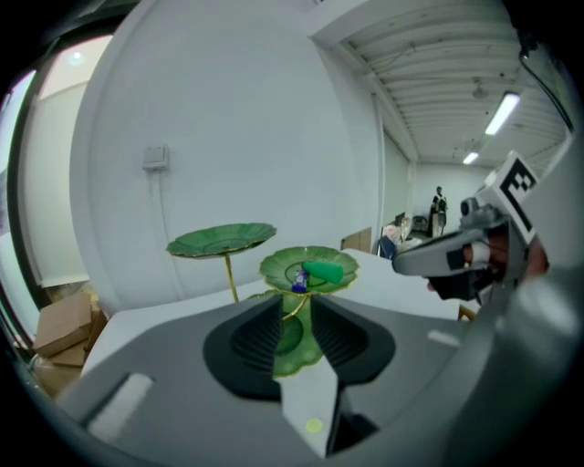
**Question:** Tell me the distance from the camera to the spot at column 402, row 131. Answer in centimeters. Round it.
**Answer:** 203 centimeters

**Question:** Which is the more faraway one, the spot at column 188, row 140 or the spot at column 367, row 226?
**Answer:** the spot at column 367, row 226

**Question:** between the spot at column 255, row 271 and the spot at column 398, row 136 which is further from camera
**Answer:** the spot at column 398, row 136

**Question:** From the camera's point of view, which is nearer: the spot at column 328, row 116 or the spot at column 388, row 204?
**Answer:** the spot at column 328, row 116

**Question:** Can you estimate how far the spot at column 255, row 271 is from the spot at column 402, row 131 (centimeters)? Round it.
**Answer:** 359 centimeters

